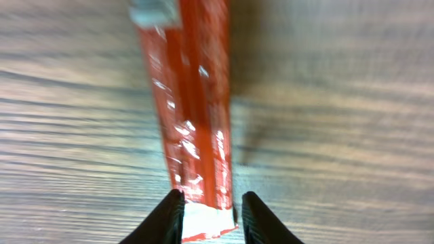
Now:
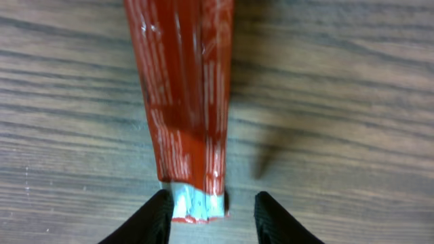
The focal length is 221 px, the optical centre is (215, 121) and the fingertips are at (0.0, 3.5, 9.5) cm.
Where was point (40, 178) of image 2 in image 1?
[73, 201]
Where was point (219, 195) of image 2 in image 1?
[228, 210]
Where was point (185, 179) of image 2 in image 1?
[198, 199]
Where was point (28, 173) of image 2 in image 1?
[63, 198]
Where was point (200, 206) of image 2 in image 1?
[211, 221]
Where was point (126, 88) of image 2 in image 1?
[145, 126]
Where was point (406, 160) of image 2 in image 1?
[391, 173]
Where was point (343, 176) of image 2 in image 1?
[335, 190]
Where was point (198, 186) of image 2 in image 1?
[209, 203]
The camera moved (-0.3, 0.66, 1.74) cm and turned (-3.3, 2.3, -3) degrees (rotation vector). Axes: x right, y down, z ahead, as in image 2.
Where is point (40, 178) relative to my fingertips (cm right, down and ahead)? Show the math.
Match in image 1: (73, 201)
Lens distortion: small
Corrected for the turn = (73, 201) rotated by (3.3, -2.3, 3) degrees = (59, 181)
Parallax in x = 59 - 40 = 19 px
Pixels from centre = 59 - 215 = -156 px
Depth = (focal length * move right - pixels from centre * move ahead) / parallax = (221 * (-0.3) - (-156) * 1.74) / 19 = (-66.3 - (-271.44)) / 19 = 205.14 / 19 = 10.8 cm
Right of the camera: about -8.7 cm
Down from the camera: about 2.9 cm
From the fingertips = (right, down, depth) - fingertips = (-8.7, 2.9, 10.8) - (0.0, 3.5, 9.5) = (-8.7, -0.6, 1.3) cm
Between the fingers? no
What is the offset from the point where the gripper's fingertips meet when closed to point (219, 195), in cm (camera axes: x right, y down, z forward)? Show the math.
Match in image 1: (228, 210)
Lens distortion: small
Corrected for the turn = (228, 210) rotated by (3.3, -2.3, 3) degrees = (215, 196)
Parallax in x = 215 - 219 = -4 px, too small to triangulate
Depth by eye: about 9.9 cm
Right of the camera = (x - centre x) * depth / focal length = (219 - 215) * 9.9 / 221 = 0.2 cm
Down from the camera = (y - centre y) * depth / focal length = (195 - 121) * 9.9 / 221 = 3.3 cm
From the fingertips = (right, down, depth) - fingertips = (0.2, 3.3, 9.9) - (0.0, 3.5, 9.5) = (0.2, -0.2, 0.4) cm
Between the fingers? yes
